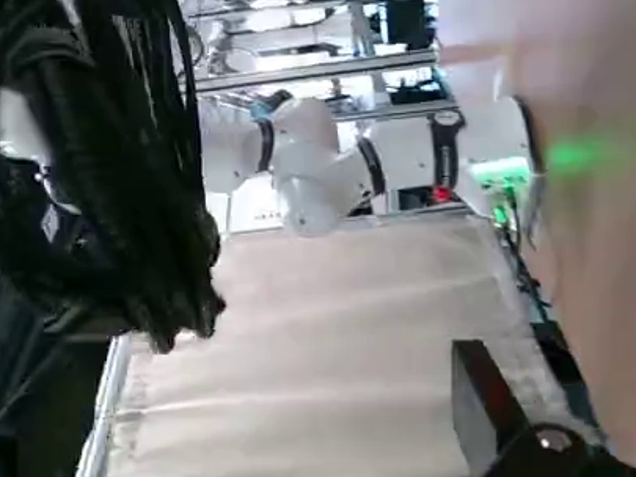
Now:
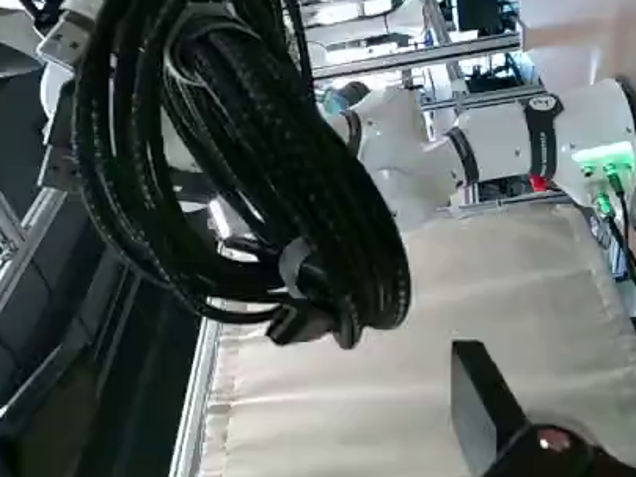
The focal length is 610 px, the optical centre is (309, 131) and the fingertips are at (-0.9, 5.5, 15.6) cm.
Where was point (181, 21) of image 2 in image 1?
[18, 45]
